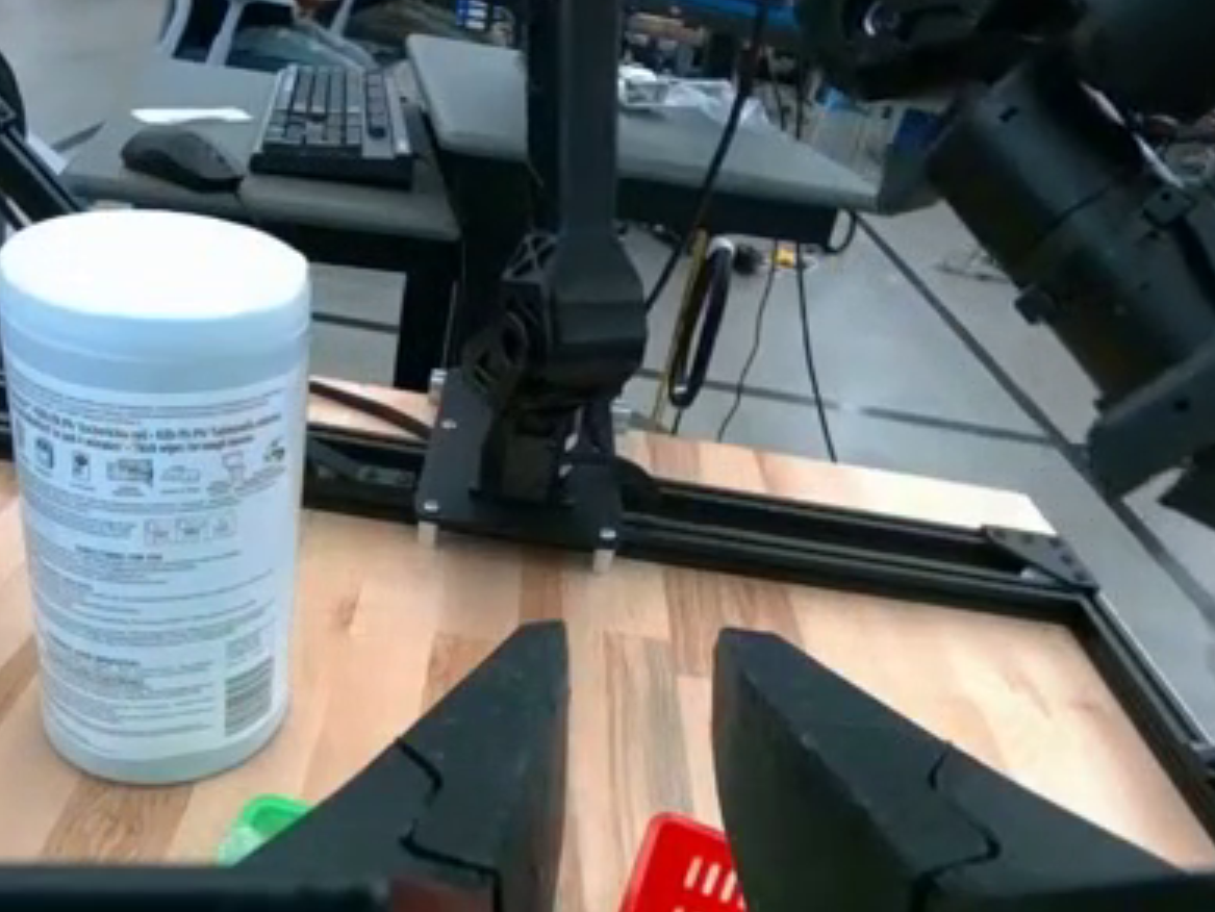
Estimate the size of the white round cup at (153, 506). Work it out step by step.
Real size ≈ 23.0 cm
Endpoints: (153, 210), (153, 782)
Size in pixels = 782 − 210 = 572 px
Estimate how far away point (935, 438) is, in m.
3.113
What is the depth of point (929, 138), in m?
0.347
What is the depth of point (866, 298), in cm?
422.5
